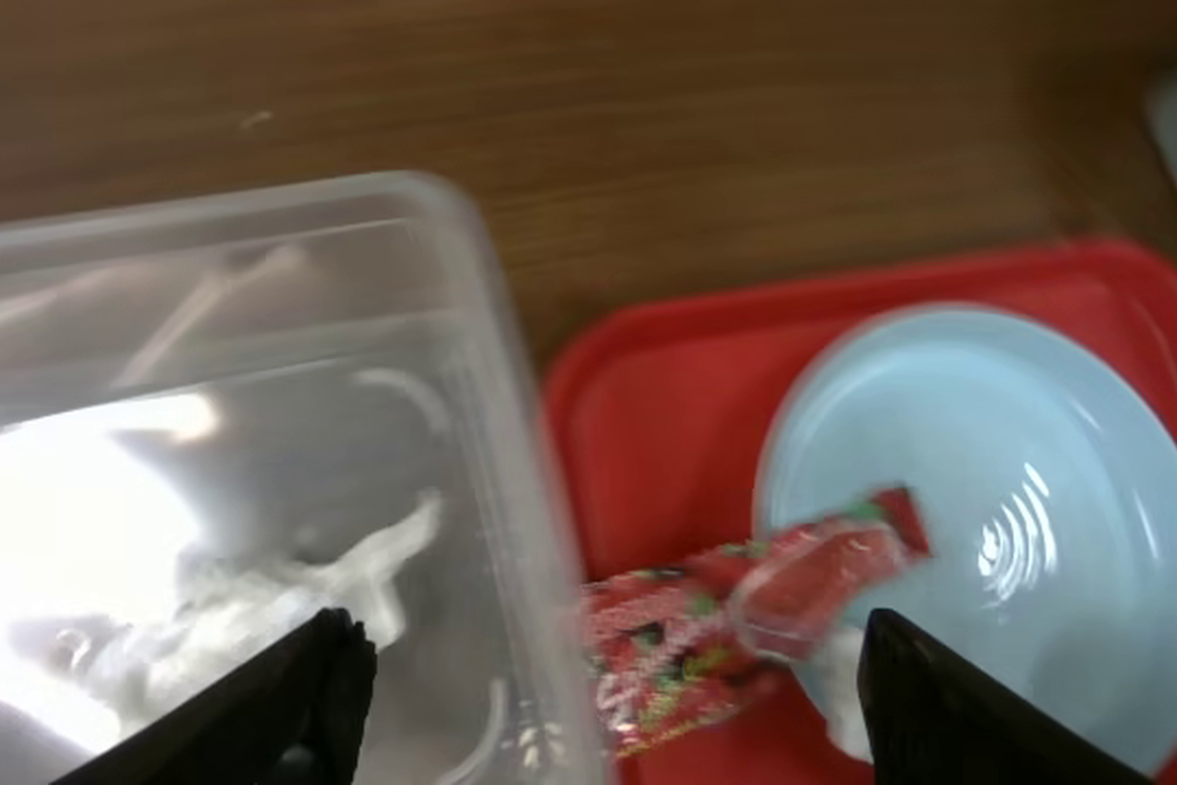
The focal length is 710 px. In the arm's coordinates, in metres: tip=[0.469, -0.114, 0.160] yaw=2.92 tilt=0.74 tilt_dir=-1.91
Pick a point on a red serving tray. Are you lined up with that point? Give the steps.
Red serving tray: at (670, 382)
Going straight down, the gripper lands at: (578, 626)
Error right in the image ≈ 0.041 m
Error up in the image ≈ 0.088 m
Image right, in the arm's axes = (cos(yaw), sin(yaw)) = (cos(2.92), sin(2.92)) = (-0.976, 0.220)
Image up, in the arm's axes = (-sin(yaw), cos(yaw)) = (-0.220, -0.976)
Move = error right × image right + error up × image up = 0.041 × (-0.976, 0.220) + 0.088 × (-0.220, -0.976) = (-0.059, -0.077) m
Goal = tip + move = (0.469, -0.114) + (-0.059, -0.077) = (0.410, -0.191) m
Length of the move = √((-0.059)² + (-0.077)²) = 0.097 m
Lined up (within 0.02 m)? 0.097 ≥ 0.02, so no
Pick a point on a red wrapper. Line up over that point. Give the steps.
Red wrapper: at (694, 620)
Going straight down, the gripper lands at: (578, 626)
Error right in the image ≈ 0.042 m
Error up in the image ≈ -0.001 m
Image right, in the arm's axes = (cos(yaw), sin(yaw)) = (cos(2.92), sin(2.92)) = (-0.976, 0.220)
Image up, in the arm's axes = (-sin(yaw), cos(yaw)) = (-0.220, -0.976)
Move = error right × image right + error up × image up = 0.042 × (-0.976, 0.220) + (-0.001) × (-0.220, -0.976) = (-0.041, 0.010) m
Goal = tip + move = (0.469, -0.114) + (-0.041, 0.010) = (0.428, -0.104) m
Length of the move = √((-0.041)² + 0.010²) = 0.042 m
Lined up to begin with (within 0.02 m)? 0.042 ≥ 0.02, so no
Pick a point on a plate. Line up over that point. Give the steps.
Plate: at (955, 402)
Going straight down, the gripper lands at: (578, 626)
Error right in the image ≈ 0.161 m
Error up in the image ≈ 0.086 m
Image right, in the arm's axes = (cos(yaw), sin(yaw)) = (cos(2.92), sin(2.92)) = (-0.976, 0.220)
Image up, in the arm's axes = (-sin(yaw), cos(yaw)) = (-0.220, -0.976)
Move = error right × image right + error up × image up = 0.161 × (-0.976, 0.220) + 0.086 × (-0.220, -0.976) = (-0.176, -0.049) m
Goal = tip + move = (0.469, -0.114) + (-0.176, -0.049) = (0.293, -0.163) m
Length of the move = √((-0.176)² + (-0.049)²) = 0.183 m
Lined up to begin with (within 0.02 m)? 0.183 ≥ 0.02, so no
